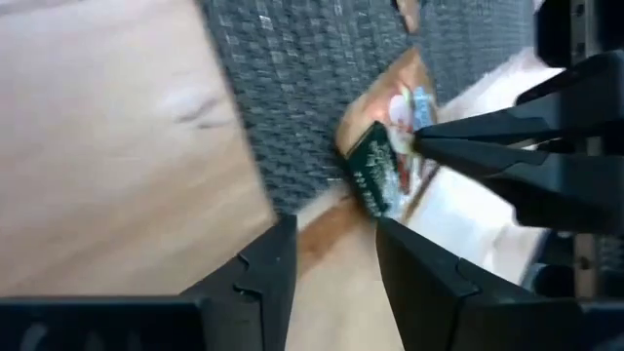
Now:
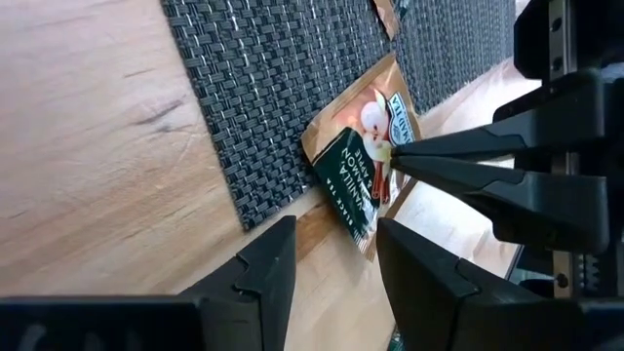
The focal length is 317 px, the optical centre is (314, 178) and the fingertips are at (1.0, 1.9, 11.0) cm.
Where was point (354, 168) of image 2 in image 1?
[382, 161]
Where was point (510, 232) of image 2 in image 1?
[533, 216]
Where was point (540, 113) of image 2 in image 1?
[564, 96]
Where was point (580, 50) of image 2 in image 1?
[603, 34]
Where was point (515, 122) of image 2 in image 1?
[538, 105]
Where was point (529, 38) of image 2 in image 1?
[551, 26]
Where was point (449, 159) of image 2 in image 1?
[470, 141]
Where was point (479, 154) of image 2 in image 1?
[500, 137]
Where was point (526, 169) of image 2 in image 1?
[550, 151]
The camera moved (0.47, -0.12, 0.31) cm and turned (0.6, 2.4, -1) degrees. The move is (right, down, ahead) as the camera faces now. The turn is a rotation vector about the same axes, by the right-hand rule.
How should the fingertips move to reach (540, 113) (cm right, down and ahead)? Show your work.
Same point in image 1: (564, 96)
Lens distortion: small
Without the rotation = (564, 96) rotated by (-0.6, -2.4, 1) degrees = (544, 106)
Shift in y = 106 - 113 = -7 px, too small to triangulate
Estimated depth ≈ 12.9 cm
Right of the camera = (x - centre x) × depth / focal length = (540 - 314) × 12.9 / 317 = 9.2 cm
Down from the camera = (y - centre y) × depth / focal length = (113 - 178) × 12.9 / 317 = -2.6 cm
Offset = (right, down, depth) - fingertips = (9.2, -2.6, 12.9) - (1.0, 1.9, 11.0) = (8.2, -4.5, 1.9) cm
Between the fingers? no
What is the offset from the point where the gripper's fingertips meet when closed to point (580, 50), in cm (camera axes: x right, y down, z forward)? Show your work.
Same point in image 1: (603, 34)
Lens distortion: small
Without the rotation = (603, 34) rotated by (-0.6, -2.4, 1) degrees = (581, 48)
Shift in y = 48 - 50 = -2 px, too small to triangulate
Estimated depth ≈ 14.7 cm
Right of the camera ≈ 12.5 cm
Down from the camera ≈ -6.0 cm
Offset = (right, down, depth) - fingertips = (12.5, -6.0, 14.7) - (1.0, 1.9, 11.0) = (11.5, -7.9, 3.7) cm
Between the fingers? no
